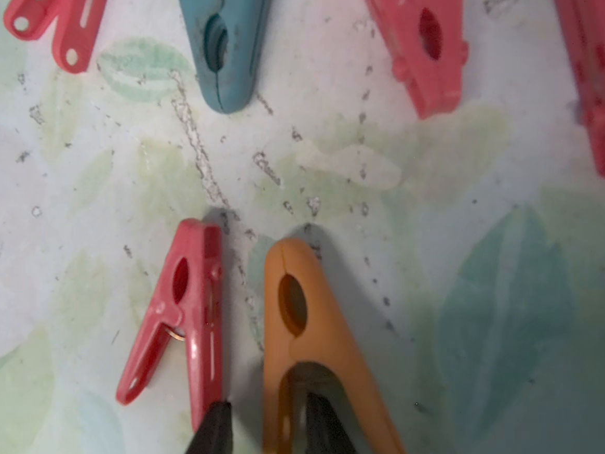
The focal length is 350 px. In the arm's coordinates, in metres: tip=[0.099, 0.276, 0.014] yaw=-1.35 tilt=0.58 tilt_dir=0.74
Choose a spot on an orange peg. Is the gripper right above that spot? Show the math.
Orange peg: at (318, 350)
Spot straight below the gripper: (262, 413)
Error right in the picture ≈ 0.017 m
Error up in the picture ≈ 0.020 m
Picture right, in the arm's axes = (cos(yaw), sin(yaw)) = (cos(-1.35), sin(-1.35)) = (0.219, -0.976)
Picture up, in the arm's axes = (-sin(yaw), cos(yaw)) = (0.976, 0.219)
Move = error right × picture right + error up × picture up = 0.017 × (0.219, -0.976) + 0.020 × (0.976, 0.219) = (0.023, -0.012) m
New position = tip + move = (0.099, 0.276) + (0.023, -0.012) = (0.122, 0.264) m
Distance to move = √(0.023² + (-0.012)²) = 0.026 m
Lined up (within 0.02 m)? 0.026 ≥ 0.02, so no
